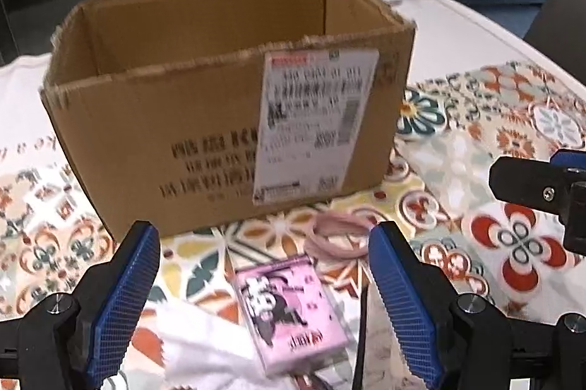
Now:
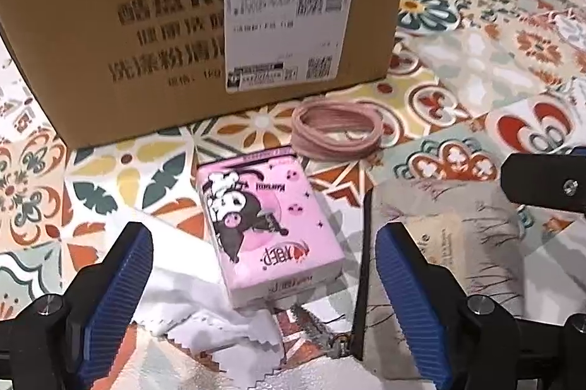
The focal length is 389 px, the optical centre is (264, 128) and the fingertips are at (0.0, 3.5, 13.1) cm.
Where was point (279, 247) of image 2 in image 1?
[301, 335]
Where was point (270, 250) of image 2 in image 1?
[295, 336]
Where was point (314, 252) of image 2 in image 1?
[326, 337]
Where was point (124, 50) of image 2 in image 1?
[173, 175]
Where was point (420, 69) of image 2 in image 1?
[410, 175]
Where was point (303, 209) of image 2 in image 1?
[317, 306]
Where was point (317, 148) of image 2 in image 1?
[326, 253]
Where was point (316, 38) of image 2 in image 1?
[327, 163]
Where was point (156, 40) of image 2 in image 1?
[201, 168]
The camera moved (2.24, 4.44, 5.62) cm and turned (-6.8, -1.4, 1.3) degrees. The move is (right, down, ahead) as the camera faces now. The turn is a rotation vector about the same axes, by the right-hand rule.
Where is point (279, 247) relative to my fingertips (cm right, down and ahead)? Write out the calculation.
In image 1: (301, 335)
Lens distortion: too large to triangulate
Depth by eye ≈ 15.5 cm
Right of the camera ≈ 0.6 cm
Down from the camera ≈ 4.9 cm
From the fingertips = (right, down, depth) - fingertips = (0.6, 4.9, 15.5) - (0.0, 3.5, 13.1) = (0.6, 1.4, 2.4) cm
If I closed now, would that point be between the fingertips? no
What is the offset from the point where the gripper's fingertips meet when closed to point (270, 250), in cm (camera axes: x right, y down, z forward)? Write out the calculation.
In image 1: (295, 336)
Lens distortion: too large to triangulate
Depth by eye ≈ 15.3 cm
Right of the camera ≈ 0.3 cm
Down from the camera ≈ 5.0 cm
From the fingertips = (right, down, depth) - fingertips = (0.3, 5.0, 15.3) - (0.0, 3.5, 13.1) = (0.3, 1.5, 2.2) cm
If I closed now, would that point be between the fingertips? no
